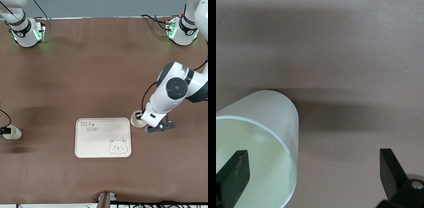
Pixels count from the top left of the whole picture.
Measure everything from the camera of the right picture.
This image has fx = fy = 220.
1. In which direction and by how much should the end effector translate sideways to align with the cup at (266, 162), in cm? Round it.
4 cm to the left
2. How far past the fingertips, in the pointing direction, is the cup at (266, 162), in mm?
26 mm
